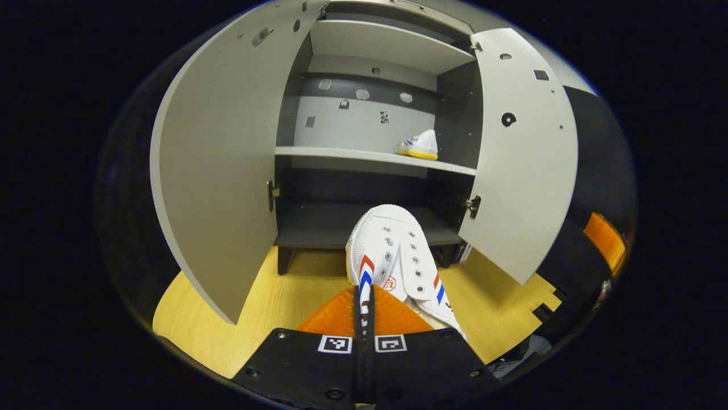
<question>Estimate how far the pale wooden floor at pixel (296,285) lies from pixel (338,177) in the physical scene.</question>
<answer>roughly 386 millimeters</answer>
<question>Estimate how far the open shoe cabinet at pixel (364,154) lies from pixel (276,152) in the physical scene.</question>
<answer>roughly 160 millimeters</answer>
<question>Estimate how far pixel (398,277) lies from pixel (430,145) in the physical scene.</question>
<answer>roughly 301 millimeters</answer>
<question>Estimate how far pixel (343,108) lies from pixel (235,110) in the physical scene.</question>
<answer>roughly 455 millimeters</answer>
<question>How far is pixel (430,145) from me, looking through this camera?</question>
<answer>roughly 334 millimeters</answer>
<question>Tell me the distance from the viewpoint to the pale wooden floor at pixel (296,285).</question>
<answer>roughly 342 millimeters</answer>
